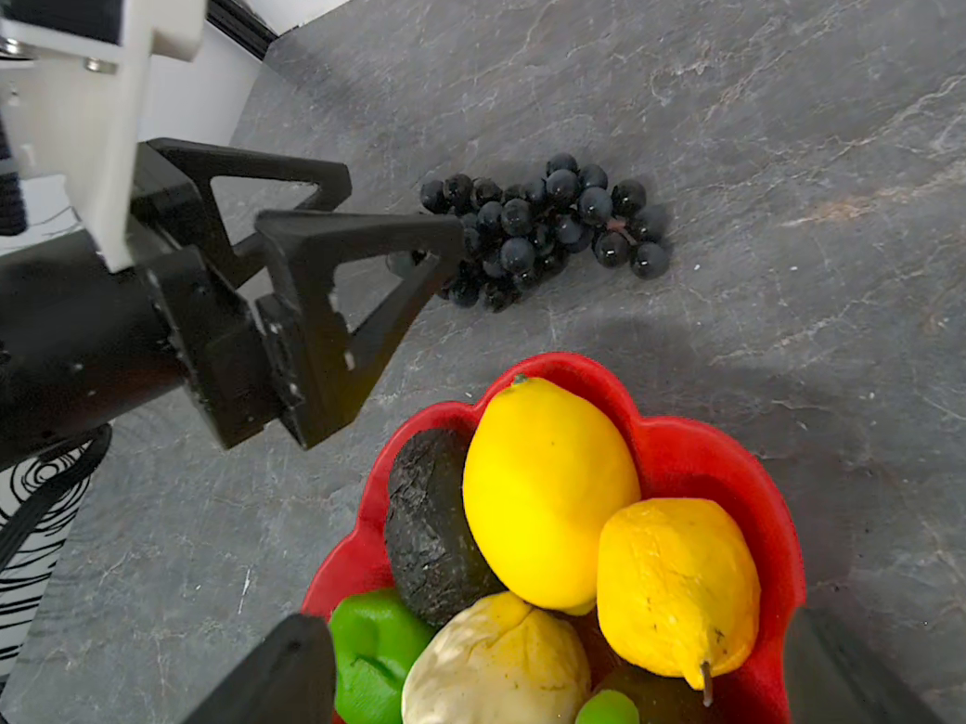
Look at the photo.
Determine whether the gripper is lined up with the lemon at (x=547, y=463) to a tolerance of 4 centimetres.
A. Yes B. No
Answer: B. No
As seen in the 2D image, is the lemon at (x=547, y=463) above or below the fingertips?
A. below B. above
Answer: B. above
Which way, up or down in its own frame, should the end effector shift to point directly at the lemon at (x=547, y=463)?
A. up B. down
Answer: B. down
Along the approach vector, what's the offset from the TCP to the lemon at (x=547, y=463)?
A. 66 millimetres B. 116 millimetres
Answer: B. 116 millimetres
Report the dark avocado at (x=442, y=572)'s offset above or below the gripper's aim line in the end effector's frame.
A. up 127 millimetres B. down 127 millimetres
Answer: B. down 127 millimetres
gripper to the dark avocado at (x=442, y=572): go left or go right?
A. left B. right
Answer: A. left
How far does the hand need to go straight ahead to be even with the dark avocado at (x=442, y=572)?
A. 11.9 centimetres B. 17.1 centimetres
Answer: A. 11.9 centimetres
